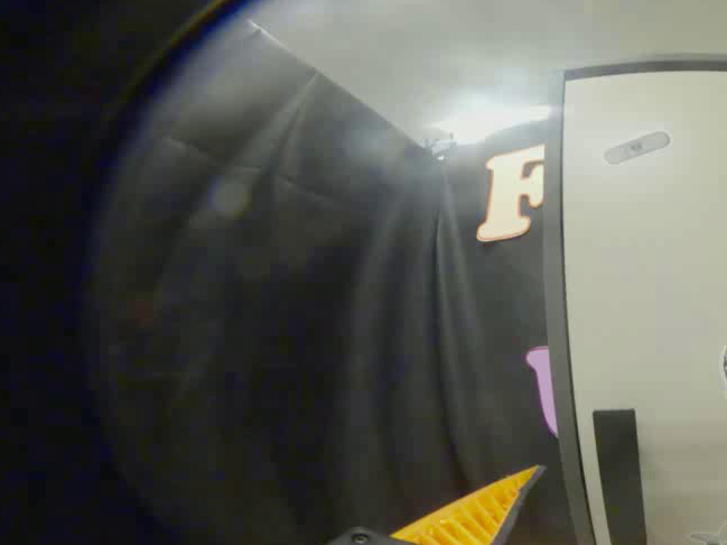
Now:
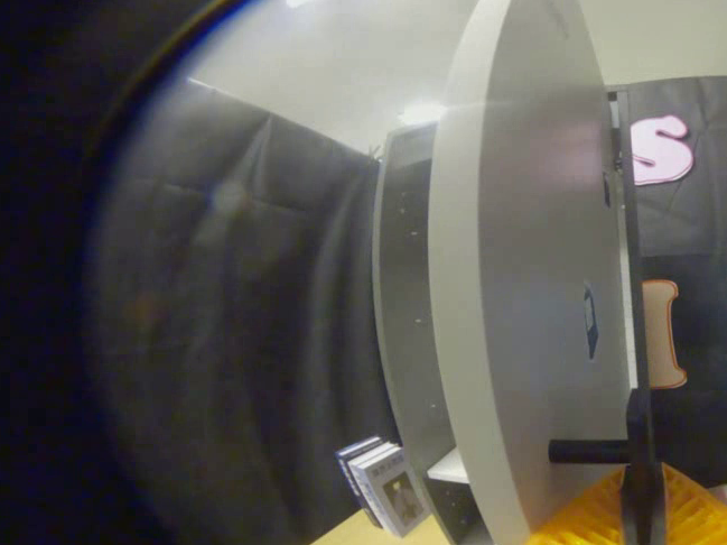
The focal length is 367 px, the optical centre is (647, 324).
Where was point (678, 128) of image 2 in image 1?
out of view
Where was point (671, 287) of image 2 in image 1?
out of view
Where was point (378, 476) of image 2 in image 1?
hidden
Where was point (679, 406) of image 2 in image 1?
out of view
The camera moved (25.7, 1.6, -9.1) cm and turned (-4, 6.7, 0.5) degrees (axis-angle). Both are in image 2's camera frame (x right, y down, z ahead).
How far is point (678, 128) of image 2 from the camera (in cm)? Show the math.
In image 1: out of view, so can't triangulate
Depth: about 89.3 cm
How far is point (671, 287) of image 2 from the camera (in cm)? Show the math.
In image 1: out of view, so can't triangulate
Depth: about 94.3 cm
